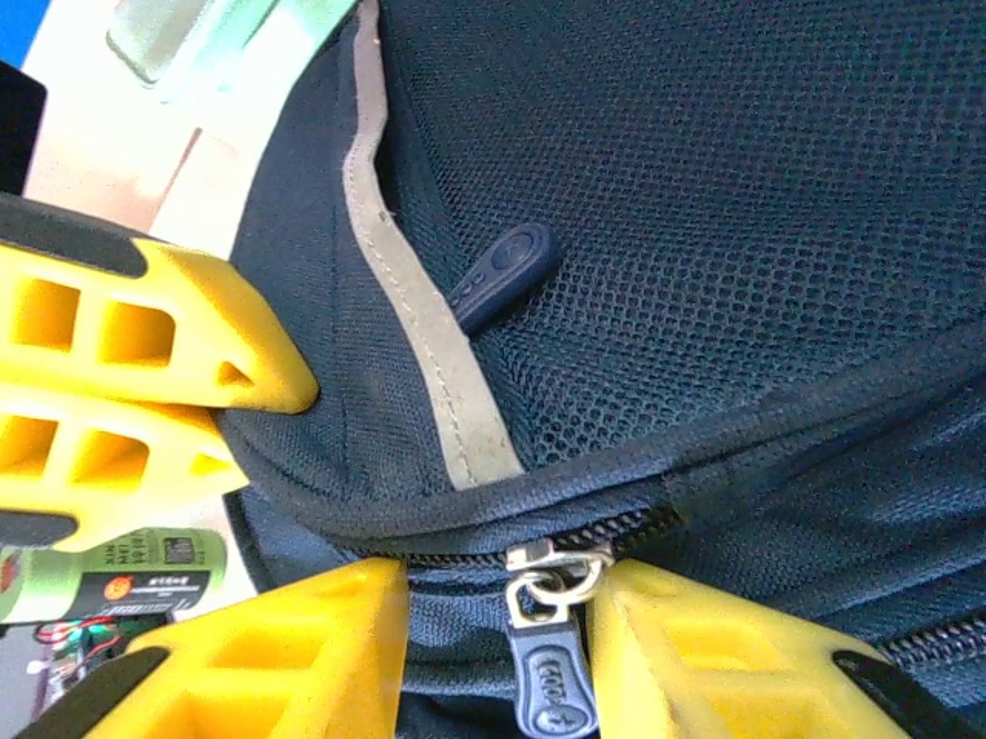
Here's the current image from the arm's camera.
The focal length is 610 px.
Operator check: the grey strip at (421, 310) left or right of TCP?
From what I can see, left.
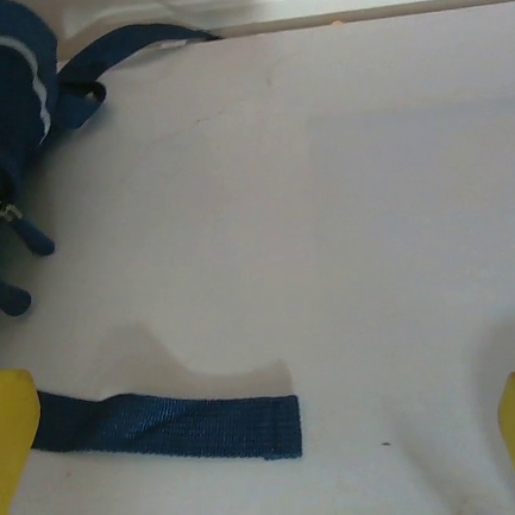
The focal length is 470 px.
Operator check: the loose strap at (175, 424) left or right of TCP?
From what I can see, left.
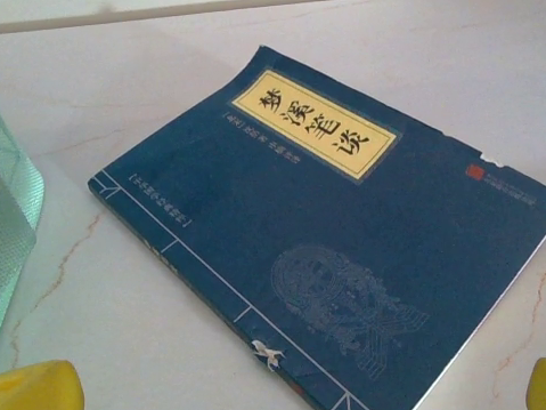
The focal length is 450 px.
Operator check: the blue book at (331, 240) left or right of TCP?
From what I can see, right.
